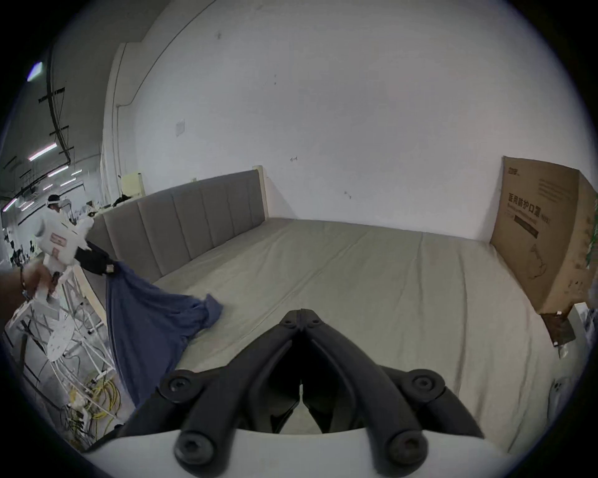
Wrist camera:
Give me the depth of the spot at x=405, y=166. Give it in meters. About 0.753 m from the camera.
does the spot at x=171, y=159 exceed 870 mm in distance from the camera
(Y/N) Y
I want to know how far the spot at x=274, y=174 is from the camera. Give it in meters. The depth is 1.138 m.
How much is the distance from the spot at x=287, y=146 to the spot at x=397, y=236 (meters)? About 0.833 m.
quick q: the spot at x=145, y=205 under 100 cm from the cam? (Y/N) Y
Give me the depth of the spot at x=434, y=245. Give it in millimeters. 661 mm.
